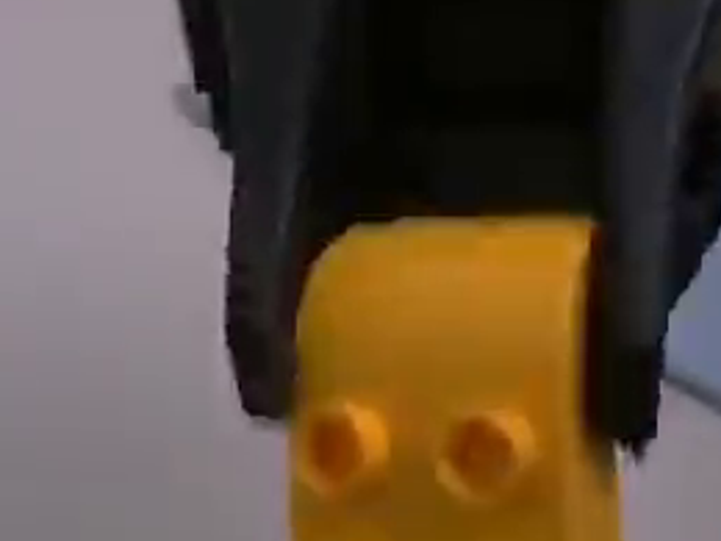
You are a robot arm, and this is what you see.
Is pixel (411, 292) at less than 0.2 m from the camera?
Yes.
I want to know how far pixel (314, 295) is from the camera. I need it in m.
Approximately 0.120 m.
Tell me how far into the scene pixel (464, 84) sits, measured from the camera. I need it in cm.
Approximately 17.2 cm.
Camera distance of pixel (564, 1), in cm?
Approximately 16.3 cm.
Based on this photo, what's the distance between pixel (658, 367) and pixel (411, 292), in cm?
Approximately 2.7 cm.
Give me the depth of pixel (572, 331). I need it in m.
Approximately 0.108 m.
